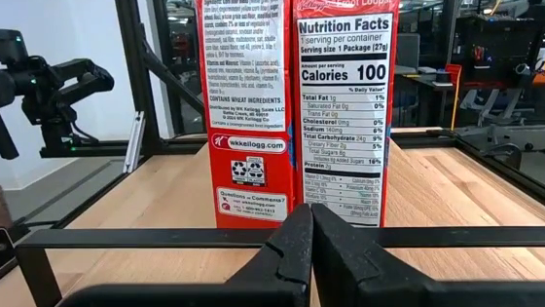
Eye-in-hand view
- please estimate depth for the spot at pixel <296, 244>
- 0.073 m.
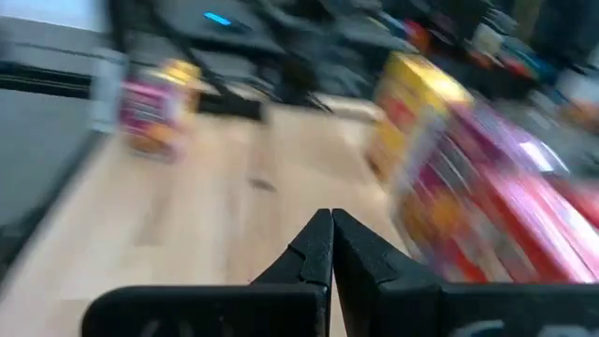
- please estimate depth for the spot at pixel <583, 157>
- 3.265 m.
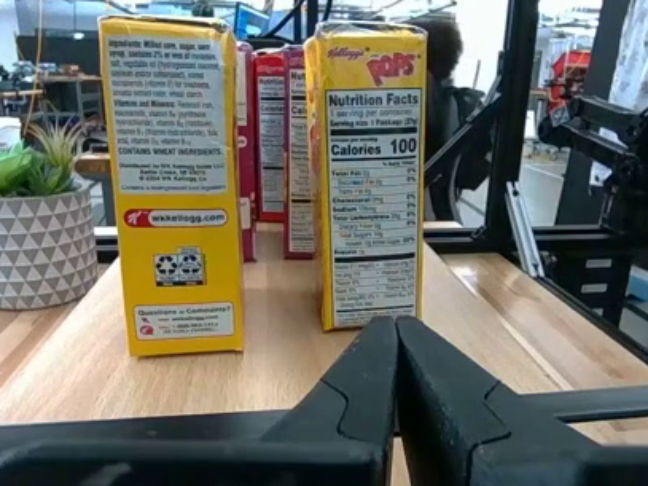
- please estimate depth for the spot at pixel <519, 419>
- 0.062 m.
